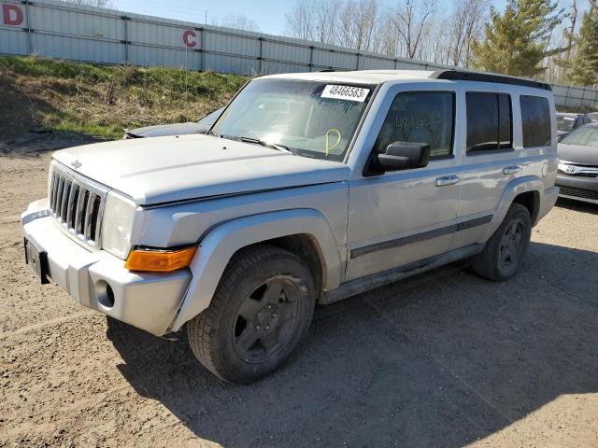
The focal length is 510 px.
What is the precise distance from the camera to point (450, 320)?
4.40 meters

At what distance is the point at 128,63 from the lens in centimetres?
1941

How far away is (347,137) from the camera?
357 centimetres

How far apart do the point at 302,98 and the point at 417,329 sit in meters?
2.08

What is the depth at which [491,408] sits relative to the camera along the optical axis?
3244mm

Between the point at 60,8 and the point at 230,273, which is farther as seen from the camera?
the point at 60,8

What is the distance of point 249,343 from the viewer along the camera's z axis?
10.6 feet

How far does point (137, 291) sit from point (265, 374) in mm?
1130

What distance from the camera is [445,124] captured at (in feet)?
13.8

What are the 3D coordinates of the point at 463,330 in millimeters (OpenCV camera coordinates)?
(1368, 888, 4234)

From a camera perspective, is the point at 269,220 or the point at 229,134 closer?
the point at 269,220

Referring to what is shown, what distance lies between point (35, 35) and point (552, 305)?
19.5 m

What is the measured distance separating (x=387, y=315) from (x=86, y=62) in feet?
61.3

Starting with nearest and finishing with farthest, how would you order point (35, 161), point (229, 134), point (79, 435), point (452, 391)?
point (79, 435) < point (452, 391) < point (229, 134) < point (35, 161)

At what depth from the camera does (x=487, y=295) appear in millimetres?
5000

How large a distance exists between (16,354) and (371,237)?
251 cm

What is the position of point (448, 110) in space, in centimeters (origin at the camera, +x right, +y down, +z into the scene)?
(123, -94, 422)

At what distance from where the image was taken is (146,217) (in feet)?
8.66

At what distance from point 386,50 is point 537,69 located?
21.1 meters

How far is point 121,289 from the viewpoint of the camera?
2596mm

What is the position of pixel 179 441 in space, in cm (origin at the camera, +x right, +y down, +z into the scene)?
(-64, 118, 275)

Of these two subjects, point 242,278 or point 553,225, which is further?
point 553,225

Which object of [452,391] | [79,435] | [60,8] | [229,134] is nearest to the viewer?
[79,435]
